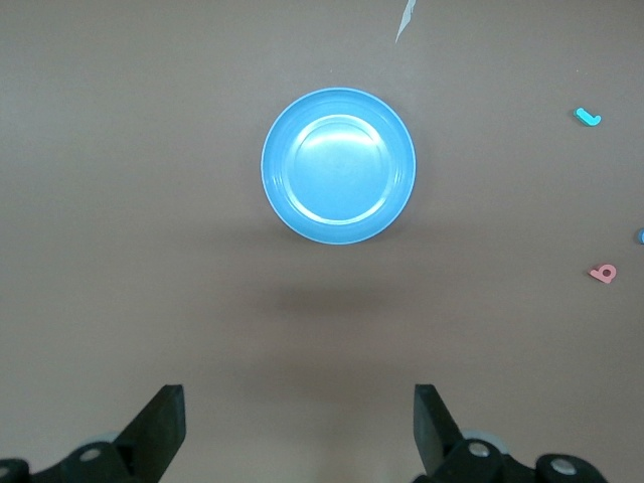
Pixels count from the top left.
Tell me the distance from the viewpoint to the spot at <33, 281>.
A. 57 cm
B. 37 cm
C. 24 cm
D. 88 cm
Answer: A
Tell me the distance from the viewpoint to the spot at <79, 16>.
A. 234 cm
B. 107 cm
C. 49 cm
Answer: C
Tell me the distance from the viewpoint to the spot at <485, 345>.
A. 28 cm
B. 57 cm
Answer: B
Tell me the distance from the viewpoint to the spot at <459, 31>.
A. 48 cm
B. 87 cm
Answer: A
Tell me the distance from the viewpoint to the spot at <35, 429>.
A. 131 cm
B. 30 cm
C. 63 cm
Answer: C
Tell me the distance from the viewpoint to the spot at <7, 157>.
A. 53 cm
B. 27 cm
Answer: A
